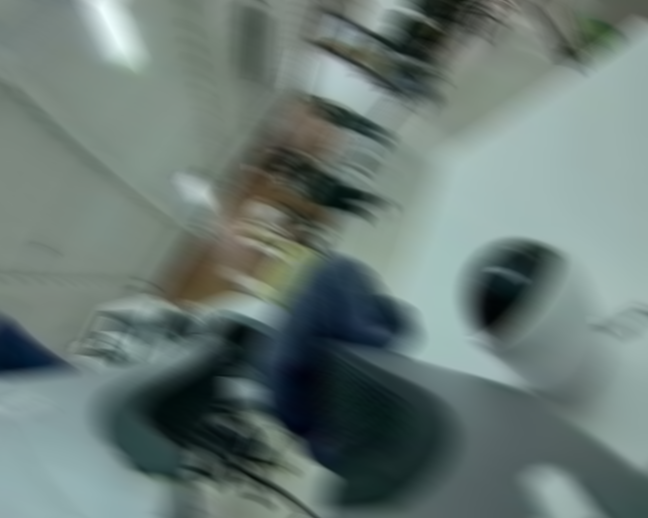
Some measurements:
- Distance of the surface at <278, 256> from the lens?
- 4.34 m
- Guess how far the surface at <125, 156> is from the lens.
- 1.63 m
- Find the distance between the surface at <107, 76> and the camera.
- 0.86 m
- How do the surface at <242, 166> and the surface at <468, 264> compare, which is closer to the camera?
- the surface at <468, 264>
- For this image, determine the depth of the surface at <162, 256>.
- 3.89 m
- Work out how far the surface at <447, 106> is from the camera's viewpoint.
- 2.21 m
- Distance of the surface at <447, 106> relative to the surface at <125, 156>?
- 3.80 m
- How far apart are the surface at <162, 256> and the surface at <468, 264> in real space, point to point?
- 5.11 m
